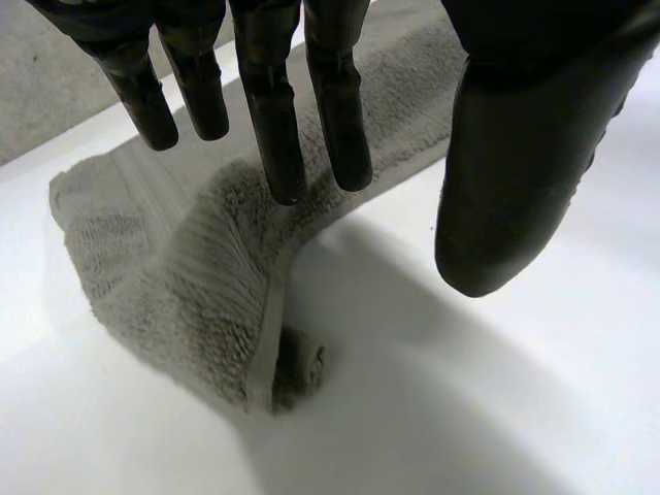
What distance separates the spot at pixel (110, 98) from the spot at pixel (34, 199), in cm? Roughly 28.9 centimeters
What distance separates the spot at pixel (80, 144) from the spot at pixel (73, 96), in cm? Roughly 12.0 centimeters
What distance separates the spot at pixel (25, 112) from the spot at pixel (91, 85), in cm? Roughly 10.2 centimeters
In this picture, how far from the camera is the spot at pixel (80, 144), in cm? Roughly 56.3 centimeters
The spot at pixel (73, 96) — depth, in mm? Roughly 624 millimeters
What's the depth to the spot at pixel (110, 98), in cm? Roughly 64.9 centimeters
